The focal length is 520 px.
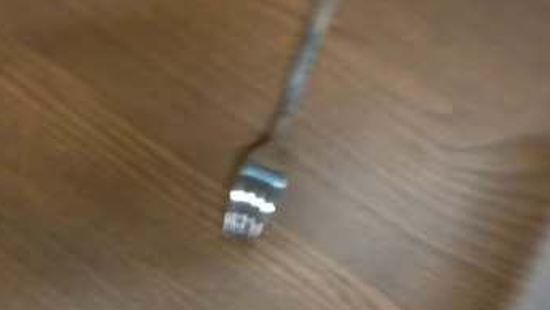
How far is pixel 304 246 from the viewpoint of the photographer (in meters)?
0.322

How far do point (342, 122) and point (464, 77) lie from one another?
8.1cm

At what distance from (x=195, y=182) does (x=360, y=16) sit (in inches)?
5.65

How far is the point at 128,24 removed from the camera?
0.315m

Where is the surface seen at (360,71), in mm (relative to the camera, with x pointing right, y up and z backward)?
(52, 51, -324)

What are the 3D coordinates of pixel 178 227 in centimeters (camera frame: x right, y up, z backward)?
(-6.0, -4.5, -31.7)

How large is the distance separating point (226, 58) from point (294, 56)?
0.138 ft

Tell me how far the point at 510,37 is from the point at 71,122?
0.276 meters

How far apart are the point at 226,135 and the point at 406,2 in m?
0.138

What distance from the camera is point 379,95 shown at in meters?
0.325

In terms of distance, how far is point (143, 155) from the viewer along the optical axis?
31.5cm

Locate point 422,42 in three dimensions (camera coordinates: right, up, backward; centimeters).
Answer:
(9.1, 6.9, -32.7)

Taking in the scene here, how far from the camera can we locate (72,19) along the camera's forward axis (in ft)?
1.025

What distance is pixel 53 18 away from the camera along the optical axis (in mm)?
312

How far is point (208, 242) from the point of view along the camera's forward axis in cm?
31.8

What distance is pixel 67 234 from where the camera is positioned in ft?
1.024

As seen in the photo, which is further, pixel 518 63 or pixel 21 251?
pixel 518 63

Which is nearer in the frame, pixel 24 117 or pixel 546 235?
pixel 24 117

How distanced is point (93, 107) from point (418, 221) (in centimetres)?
21.2

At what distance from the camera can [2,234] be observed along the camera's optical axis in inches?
12.19
